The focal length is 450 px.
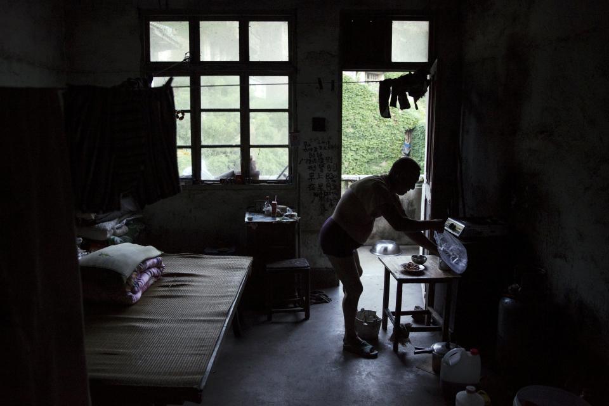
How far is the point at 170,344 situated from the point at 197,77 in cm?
383

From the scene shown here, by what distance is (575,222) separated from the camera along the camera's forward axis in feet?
10.7

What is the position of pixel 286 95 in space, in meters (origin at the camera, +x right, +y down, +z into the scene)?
(-0.23, -1.37, 5.74)

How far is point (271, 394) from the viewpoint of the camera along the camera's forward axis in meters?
3.44

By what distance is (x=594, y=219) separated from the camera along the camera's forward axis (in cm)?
306

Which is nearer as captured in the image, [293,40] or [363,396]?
[363,396]

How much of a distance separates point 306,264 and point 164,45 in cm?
327

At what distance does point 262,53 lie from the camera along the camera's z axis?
565 centimetres

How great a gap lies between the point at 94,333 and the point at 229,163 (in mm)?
3308

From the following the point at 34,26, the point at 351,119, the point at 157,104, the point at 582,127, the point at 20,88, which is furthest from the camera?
the point at 351,119

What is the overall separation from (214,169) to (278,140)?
913mm

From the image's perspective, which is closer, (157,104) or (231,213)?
(157,104)

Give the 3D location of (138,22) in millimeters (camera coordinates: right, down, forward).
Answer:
(-2040, -2219, 5520)

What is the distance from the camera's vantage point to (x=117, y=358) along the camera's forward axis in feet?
8.27

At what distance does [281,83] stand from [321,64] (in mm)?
554

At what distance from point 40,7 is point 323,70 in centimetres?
331

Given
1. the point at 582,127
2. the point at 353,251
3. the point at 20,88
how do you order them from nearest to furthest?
the point at 20,88
the point at 582,127
the point at 353,251

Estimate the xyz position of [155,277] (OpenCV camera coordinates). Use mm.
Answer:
(-1261, 632, 3805)

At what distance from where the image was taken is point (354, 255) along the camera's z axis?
4.37 meters

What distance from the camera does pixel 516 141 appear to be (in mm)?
4090

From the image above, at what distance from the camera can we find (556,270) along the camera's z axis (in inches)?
138

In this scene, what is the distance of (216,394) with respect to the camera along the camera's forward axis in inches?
135

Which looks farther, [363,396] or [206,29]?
[206,29]
